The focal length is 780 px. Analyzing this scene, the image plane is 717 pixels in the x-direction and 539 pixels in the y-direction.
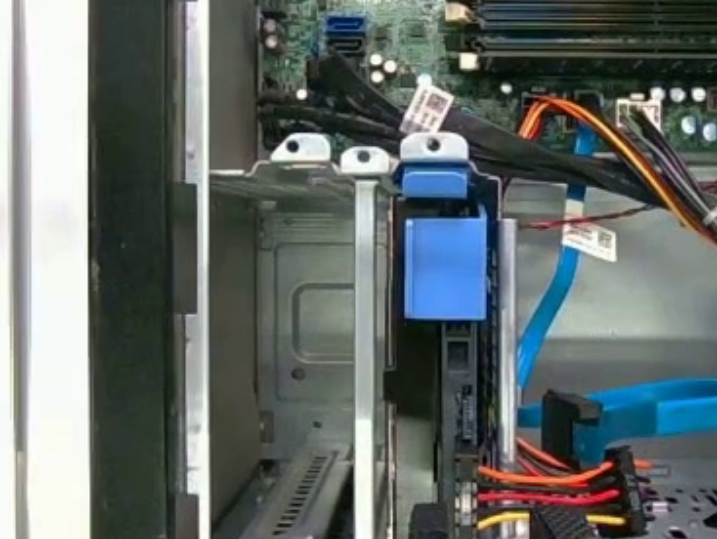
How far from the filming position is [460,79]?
1.099 feet

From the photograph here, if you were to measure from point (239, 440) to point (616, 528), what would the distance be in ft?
0.512

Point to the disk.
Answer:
[463, 409]

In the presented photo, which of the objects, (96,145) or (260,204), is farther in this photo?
(260,204)

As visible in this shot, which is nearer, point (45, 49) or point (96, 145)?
point (96, 145)

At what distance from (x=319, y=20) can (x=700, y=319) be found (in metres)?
0.221

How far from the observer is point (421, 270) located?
0.657 ft

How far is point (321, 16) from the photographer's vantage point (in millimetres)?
340

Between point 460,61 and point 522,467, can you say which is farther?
point 460,61

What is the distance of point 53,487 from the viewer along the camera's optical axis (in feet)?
1.251

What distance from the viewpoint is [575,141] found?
1.067 feet

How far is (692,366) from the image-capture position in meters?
0.349

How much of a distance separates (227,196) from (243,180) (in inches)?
3.07

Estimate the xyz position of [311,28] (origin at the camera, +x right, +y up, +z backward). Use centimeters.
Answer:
(-2.0, 10.6, -34.1)

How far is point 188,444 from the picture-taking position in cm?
19.8

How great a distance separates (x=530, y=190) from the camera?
0.306 m

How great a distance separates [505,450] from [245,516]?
112mm

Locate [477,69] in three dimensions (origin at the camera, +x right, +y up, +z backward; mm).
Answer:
(52, 88, -333)
